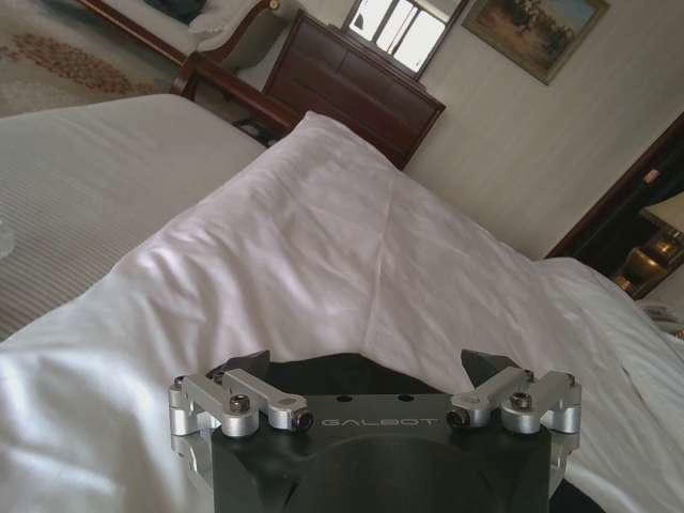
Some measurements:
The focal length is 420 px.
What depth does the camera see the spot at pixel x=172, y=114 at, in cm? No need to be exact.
131
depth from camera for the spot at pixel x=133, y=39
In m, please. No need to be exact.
3.11
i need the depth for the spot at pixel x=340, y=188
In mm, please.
1042
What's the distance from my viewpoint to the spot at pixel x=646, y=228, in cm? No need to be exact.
331
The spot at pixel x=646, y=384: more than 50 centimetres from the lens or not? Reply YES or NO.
YES
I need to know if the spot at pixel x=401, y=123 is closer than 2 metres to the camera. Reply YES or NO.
NO
